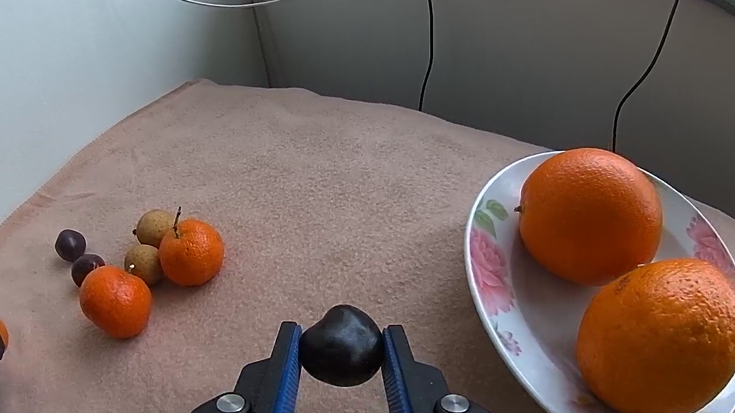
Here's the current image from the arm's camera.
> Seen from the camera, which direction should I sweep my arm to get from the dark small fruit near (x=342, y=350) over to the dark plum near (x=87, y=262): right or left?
left
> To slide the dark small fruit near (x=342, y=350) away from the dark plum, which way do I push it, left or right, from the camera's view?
right
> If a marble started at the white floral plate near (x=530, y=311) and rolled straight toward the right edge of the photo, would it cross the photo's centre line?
no
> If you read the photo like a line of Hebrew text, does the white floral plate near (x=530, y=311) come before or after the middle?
before
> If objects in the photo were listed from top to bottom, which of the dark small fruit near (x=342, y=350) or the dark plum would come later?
the dark small fruit
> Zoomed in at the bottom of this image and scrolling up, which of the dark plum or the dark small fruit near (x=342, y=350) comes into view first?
the dark small fruit
